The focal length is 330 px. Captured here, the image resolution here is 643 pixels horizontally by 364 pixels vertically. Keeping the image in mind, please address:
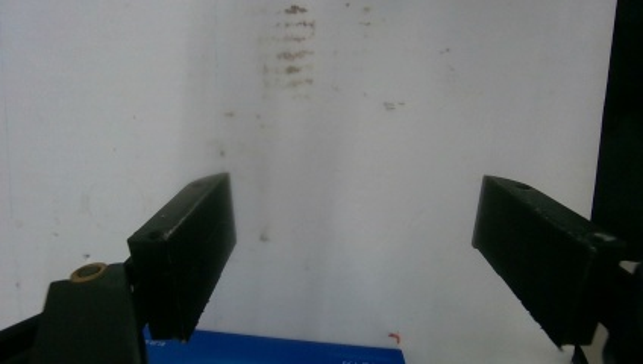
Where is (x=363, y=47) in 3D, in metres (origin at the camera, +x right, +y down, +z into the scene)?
(0.032, -0.103, 0.252)

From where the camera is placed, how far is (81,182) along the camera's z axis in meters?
0.27

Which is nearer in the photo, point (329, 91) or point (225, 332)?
point (329, 91)

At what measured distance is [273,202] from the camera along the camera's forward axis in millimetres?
266

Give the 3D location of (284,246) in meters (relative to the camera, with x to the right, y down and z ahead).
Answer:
(-0.031, 0.052, 0.269)

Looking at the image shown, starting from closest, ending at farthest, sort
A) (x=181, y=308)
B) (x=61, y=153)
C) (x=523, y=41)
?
(x=181, y=308) < (x=523, y=41) < (x=61, y=153)

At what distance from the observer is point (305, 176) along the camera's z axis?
0.863ft

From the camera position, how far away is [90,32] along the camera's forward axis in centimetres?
26.2

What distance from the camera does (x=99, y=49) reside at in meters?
0.26

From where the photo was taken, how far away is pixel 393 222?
263 mm

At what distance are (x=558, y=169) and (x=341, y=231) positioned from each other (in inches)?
6.92

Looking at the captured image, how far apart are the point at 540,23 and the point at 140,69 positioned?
1.023ft

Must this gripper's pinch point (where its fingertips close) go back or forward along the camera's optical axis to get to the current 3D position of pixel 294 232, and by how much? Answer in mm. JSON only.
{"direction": "forward", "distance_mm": 154}

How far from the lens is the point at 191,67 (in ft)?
0.85

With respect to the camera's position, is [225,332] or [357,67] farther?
[225,332]

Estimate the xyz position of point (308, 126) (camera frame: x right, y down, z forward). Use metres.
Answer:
(-0.010, -0.044, 0.259)

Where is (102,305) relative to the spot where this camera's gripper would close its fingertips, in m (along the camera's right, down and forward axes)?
(-0.046, 0.013, -0.059)

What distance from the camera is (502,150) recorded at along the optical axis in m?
0.25

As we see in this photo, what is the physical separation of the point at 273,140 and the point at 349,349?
181mm

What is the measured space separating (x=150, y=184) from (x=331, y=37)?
7.38 inches

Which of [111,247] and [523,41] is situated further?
[111,247]

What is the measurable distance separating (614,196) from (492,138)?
0.11 metres

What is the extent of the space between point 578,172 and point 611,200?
0.04 metres

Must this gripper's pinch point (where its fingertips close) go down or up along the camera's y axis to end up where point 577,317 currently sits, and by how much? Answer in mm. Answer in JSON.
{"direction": "down", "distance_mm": 21}

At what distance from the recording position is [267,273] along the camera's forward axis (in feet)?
0.89

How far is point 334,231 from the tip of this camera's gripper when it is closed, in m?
0.16

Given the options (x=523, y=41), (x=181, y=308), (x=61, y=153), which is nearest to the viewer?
(x=181, y=308)
